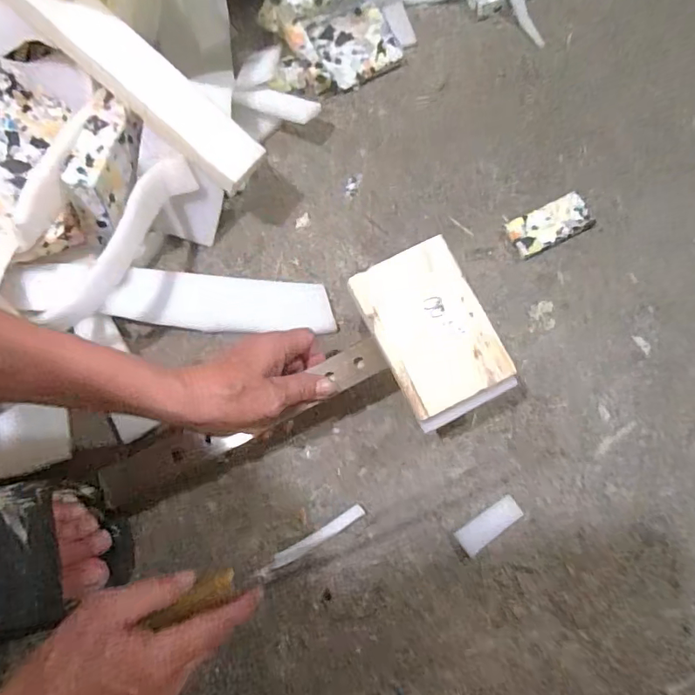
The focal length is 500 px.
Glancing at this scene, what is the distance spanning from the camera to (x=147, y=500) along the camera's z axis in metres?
0.458

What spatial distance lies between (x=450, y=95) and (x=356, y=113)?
0.387ft

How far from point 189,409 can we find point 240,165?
0.791 feet

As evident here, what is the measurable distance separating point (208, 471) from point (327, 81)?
0.462 metres

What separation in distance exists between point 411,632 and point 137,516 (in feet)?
0.869

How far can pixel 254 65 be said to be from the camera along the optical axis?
0.573 m

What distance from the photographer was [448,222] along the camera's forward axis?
0.544 metres

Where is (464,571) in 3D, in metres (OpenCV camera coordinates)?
(0.105, 0.200, 0.442)

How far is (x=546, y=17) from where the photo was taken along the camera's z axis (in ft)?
2.091

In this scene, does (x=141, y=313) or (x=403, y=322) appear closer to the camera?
(x=403, y=322)

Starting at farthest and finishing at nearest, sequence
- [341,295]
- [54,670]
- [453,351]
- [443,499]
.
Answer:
[341,295] → [443,499] → [453,351] → [54,670]

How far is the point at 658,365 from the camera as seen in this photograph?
49.9cm

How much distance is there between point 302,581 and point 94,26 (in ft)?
1.711

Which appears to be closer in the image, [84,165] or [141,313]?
[84,165]

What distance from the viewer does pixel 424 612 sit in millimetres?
433

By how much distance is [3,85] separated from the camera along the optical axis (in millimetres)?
446

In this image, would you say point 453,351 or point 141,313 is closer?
point 453,351

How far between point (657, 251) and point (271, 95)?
18.17 inches

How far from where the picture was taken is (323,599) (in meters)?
0.437

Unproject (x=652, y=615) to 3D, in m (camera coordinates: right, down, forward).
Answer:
(0.263, 0.231, 0.427)

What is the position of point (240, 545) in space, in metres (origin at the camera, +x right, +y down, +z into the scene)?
(-0.097, 0.180, 0.451)

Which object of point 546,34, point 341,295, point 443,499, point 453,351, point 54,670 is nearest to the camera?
point 54,670

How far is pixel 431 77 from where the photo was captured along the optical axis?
0.609 meters
